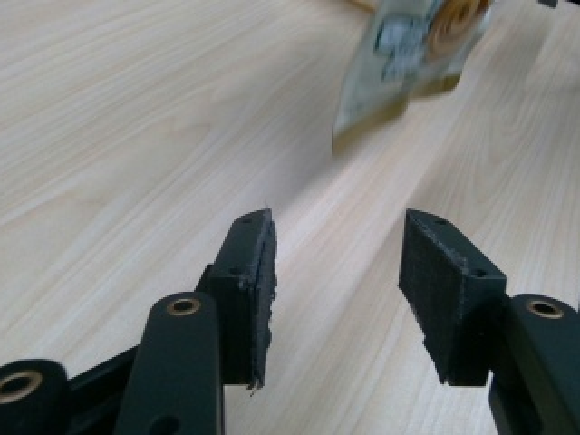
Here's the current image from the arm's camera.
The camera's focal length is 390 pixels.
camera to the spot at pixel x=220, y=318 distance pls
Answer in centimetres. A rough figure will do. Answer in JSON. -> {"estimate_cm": 8}
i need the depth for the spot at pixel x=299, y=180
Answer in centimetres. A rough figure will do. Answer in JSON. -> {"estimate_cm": 23}
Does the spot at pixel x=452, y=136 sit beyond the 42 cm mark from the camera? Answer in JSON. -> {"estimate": false}
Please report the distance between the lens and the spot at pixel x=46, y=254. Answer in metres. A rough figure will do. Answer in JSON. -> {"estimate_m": 0.19}
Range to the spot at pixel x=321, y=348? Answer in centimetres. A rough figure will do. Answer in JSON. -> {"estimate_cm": 18}
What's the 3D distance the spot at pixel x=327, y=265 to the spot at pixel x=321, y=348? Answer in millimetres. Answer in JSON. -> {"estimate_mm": 43}
